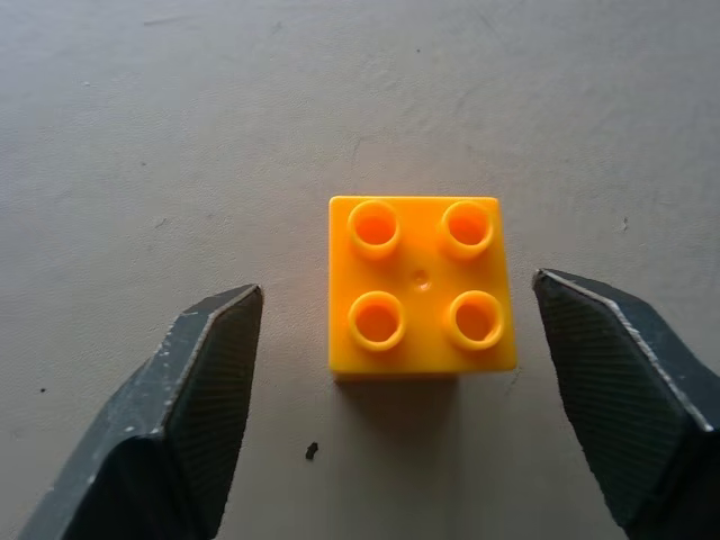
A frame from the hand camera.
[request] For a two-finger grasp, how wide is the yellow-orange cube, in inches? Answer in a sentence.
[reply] From the image, the width of the yellow-orange cube is estimated at 1.4 inches.
